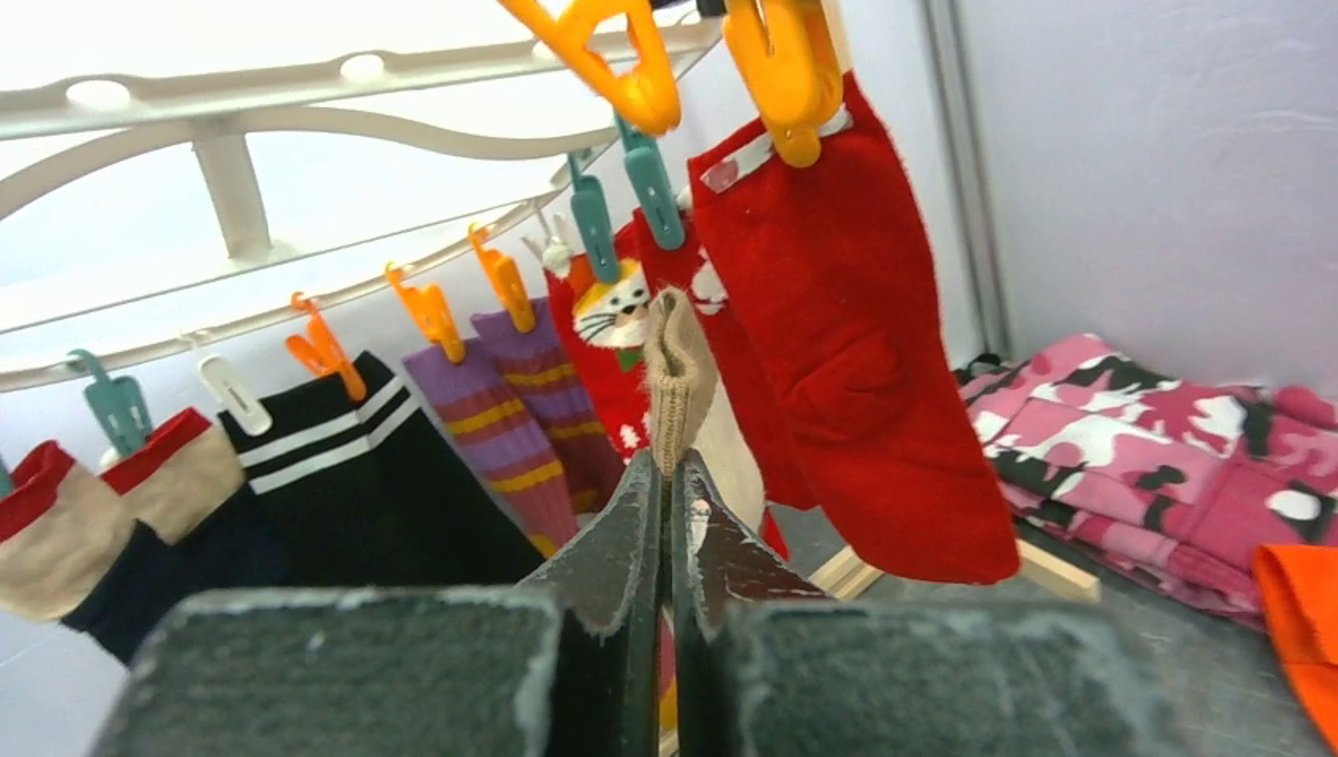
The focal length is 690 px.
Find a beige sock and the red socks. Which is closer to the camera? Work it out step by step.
Beige sock: pixel (682, 371), depth ~ 12.8 cm
Red socks: pixel (852, 347), depth ~ 25.8 cm
Compare the depths: 12.8 < 25.8
Closer to the camera: beige sock
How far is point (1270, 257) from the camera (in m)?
0.494
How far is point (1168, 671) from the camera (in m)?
0.418
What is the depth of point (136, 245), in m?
0.423
